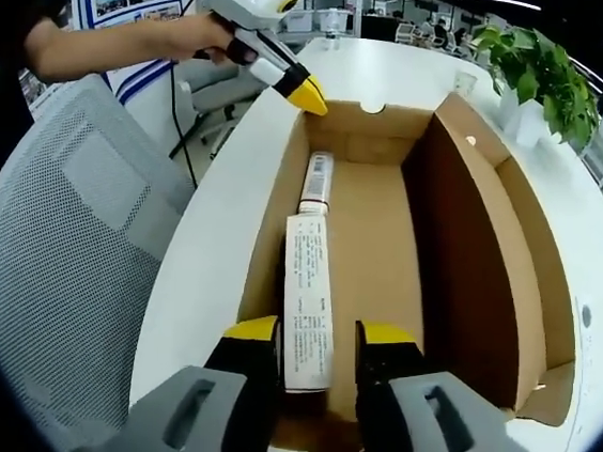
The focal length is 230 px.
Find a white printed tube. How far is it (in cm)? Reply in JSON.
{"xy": [321, 166], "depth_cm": 24.5}
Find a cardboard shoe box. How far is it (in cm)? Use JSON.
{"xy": [444, 254], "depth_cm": 18.1}
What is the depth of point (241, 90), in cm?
131.6
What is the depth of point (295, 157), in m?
0.207
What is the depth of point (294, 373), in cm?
9.1
